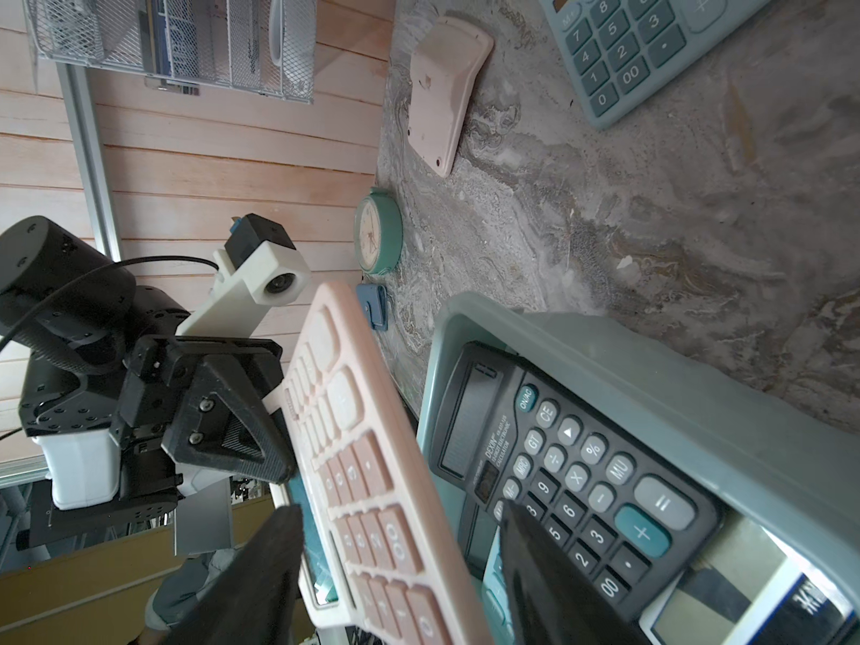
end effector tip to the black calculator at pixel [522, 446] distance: 16 cm.
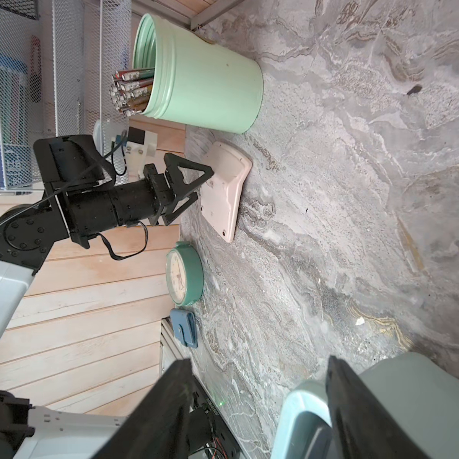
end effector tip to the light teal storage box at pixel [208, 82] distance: 33 cm.
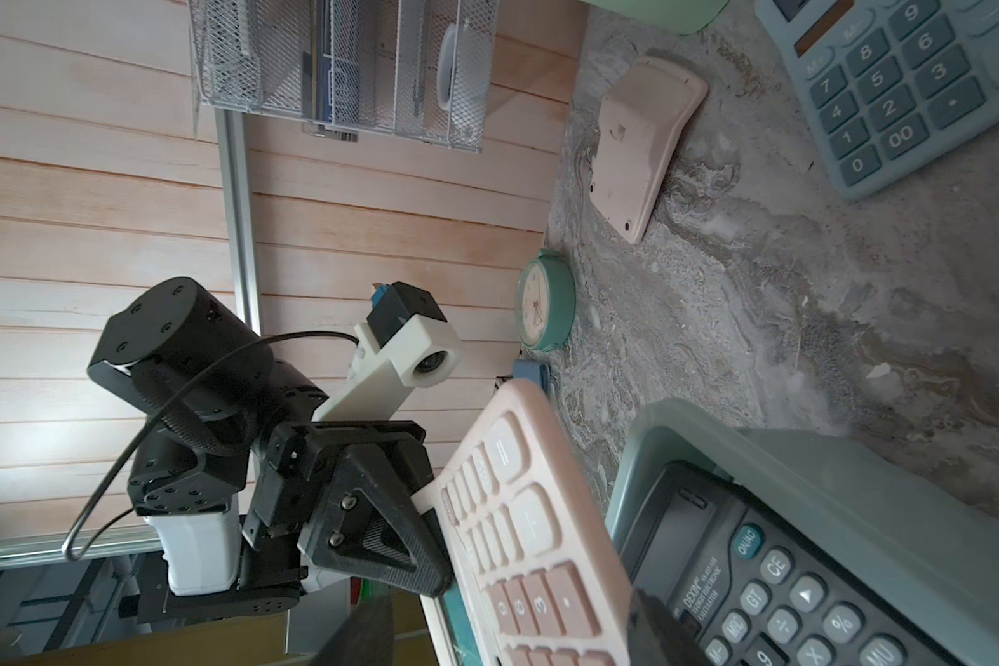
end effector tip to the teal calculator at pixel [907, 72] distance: 32 cm.
